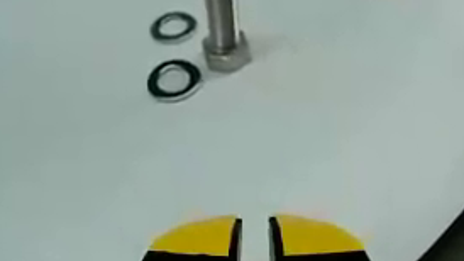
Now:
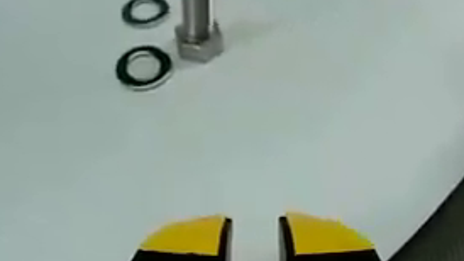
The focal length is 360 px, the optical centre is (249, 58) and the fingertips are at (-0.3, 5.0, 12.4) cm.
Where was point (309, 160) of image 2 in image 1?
[334, 164]
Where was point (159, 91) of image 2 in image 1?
[188, 102]
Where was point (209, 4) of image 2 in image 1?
[233, 14]
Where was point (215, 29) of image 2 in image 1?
[241, 39]
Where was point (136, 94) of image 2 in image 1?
[166, 106]
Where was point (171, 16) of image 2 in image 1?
[199, 30]
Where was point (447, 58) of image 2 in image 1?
out of view
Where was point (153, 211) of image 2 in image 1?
[178, 214]
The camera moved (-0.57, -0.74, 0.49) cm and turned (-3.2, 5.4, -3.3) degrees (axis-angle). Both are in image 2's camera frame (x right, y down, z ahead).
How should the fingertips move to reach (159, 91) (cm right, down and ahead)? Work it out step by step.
In image 1: (188, 102)
Lens distortion: small
Without the rotation = (188, 102) rotated by (3.2, -5.4, 3.3) degrees = (151, 78)
Disparity in y = 78 - 91 = -13 px
Pixels from centre = 78 - 58 = 20 px
Depth = (focal length × move down - pixels from centre × move ahead) / disparity = (360 × (-0.74) - 20 × 0.49) / (-13) = (-266.4 - 9.8) / (-13) = -276.2 / (-13) = 21.2 cm
Right of the camera ≈ -5.5 cm
Down from the camera ≈ 2.0 cm
Offset = (right, down, depth) - fingertips = (-5.5, 2.0, 21.2) - (-0.3, 5.0, 12.4) = (-5.2, -3.0, 8.8) cm
Is that point where the fingertips would close? no
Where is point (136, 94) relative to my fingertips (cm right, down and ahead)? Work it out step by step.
In image 1: (166, 106)
Lens distortion: small
Without the rotation = (166, 106) rotated by (3.2, -5.4, 3.3) degrees = (128, 81)
Disparity in y = 81 - 94 = -13 px
Pixels from centre = 81 - 58 = 23 px
Depth = (focal length × move down - pixels from centre × move ahead) / disparity = (360 × (-0.74) - 23 × 0.49) / (-13) = (-266.4 - 11.27) / (-13) = -277.67 / (-13) = 21.4 cm
Right of the camera ≈ -7.0 cm
Down from the camera ≈ 2.2 cm
Offset = (right, down, depth) - fingertips = (-7.0, 2.2, 21.4) - (-0.3, 5.0, 12.4) = (-6.7, -2.8, 9.0) cm
Is that point where the fingertips would close? no
